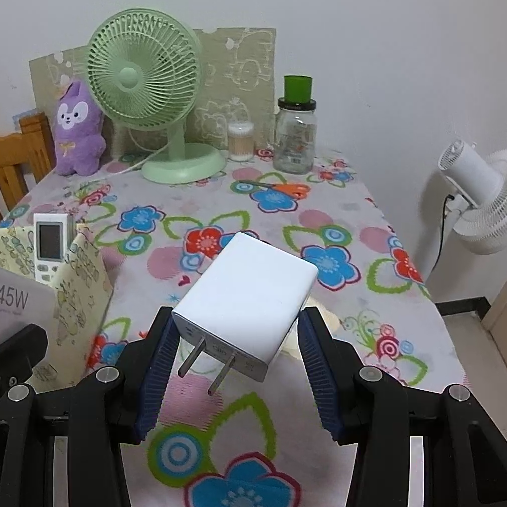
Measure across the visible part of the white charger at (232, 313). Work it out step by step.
Real size ≈ 3.8 cm
Edge pixels: (189, 291), (283, 340)
Apparent size = √((283 − 189)² + (340 − 291)²) = 106 px
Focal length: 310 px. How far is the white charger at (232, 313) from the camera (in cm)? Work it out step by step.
Depth = focal length × real size ÷ apparent size = 310 × 3.8 ÷ 106 = 11.1 cm
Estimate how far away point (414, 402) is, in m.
0.065
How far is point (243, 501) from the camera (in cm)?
16.7
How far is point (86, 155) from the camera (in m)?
0.598
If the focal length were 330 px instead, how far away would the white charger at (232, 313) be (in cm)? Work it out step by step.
Depth = focal length × real size ÷ apparent size = 330 × 3.8 ÷ 106 = 11.8 cm
